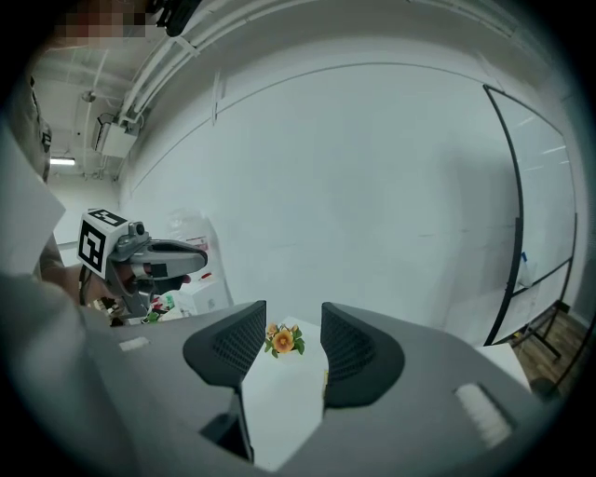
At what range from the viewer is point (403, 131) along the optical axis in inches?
19.37

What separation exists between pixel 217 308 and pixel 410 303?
119.5 cm

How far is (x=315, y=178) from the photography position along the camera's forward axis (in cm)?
66.7

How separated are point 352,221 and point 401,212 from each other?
0.785ft

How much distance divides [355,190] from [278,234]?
453mm

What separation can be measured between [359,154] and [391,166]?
160 mm

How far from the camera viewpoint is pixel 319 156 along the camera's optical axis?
2.112 feet

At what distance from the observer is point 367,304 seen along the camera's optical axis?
67.0cm

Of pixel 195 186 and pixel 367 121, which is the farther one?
pixel 195 186

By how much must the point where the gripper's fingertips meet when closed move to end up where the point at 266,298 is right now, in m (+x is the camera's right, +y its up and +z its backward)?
(-0.188, -0.354, -0.753)

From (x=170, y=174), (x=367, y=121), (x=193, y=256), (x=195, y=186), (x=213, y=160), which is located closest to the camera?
(x=193, y=256)

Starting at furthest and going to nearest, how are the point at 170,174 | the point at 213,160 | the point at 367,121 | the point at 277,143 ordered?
the point at 170,174
the point at 213,160
the point at 277,143
the point at 367,121

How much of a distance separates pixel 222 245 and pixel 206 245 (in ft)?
0.36

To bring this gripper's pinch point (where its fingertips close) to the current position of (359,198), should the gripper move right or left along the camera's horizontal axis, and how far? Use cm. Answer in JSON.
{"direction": "right", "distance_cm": 30.2}

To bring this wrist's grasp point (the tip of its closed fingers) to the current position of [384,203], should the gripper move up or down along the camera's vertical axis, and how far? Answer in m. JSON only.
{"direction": "up", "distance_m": 0.203}

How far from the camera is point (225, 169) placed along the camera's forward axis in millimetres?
824

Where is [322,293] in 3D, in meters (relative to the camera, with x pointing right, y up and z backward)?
(0.143, -0.317, -0.742)

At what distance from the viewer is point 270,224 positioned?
0.78 metres

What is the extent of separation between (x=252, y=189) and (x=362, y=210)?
1.994 ft

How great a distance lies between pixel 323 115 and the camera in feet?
1.97

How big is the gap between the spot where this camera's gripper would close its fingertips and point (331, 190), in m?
0.63

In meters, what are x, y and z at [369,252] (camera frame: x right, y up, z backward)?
(0.350, -0.078, -0.635)

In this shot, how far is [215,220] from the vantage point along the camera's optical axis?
2.968 feet

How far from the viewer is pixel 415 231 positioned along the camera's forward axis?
21.58 inches

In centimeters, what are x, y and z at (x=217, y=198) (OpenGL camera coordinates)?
(-54.5, 25.4, -87.7)

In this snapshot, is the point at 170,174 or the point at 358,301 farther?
the point at 170,174

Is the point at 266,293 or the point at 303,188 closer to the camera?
the point at 303,188
